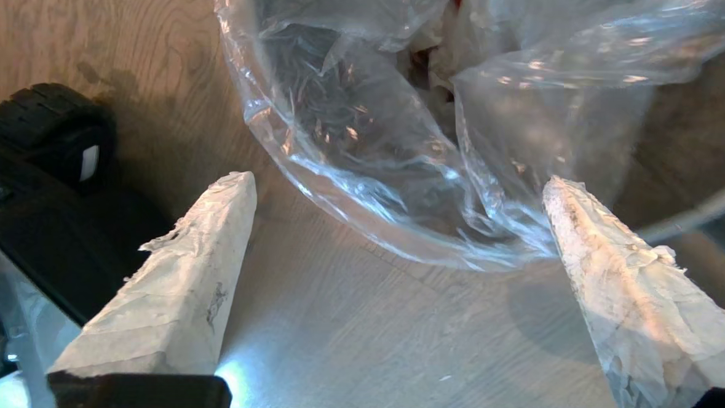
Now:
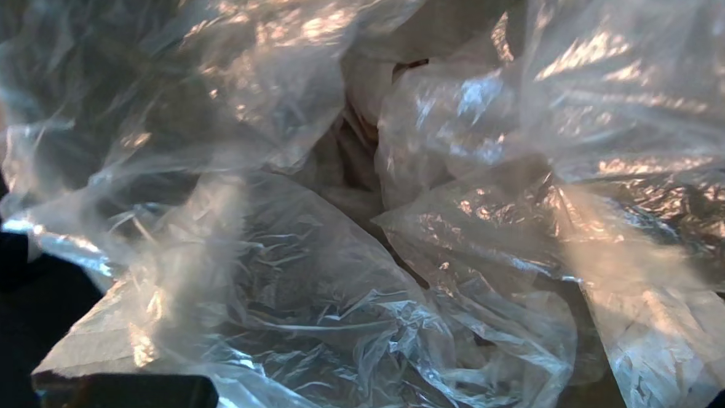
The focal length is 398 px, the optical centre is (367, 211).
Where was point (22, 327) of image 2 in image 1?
[94, 227]
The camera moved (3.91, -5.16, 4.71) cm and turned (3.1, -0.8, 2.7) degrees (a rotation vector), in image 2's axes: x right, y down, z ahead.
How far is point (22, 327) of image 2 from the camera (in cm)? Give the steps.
Same point in image 1: (94, 227)
Lens distortion: small
With the camera's turn undone = (94, 227) rotated by (-3.1, 0.8, -2.7) degrees = (102, 261)
Disparity in x = 102 - 22 = 80 px
Pixels from centre = 102 - 367 = -265 px
Depth = (focal length · move right - pixels from centre · move ahead) / disparity = (398 · 3.91 - (-265) · 4.71) / 80 = (1556.18 - (-1248.15)) / 80 = 2804.33 / 80 = 35.1 cm
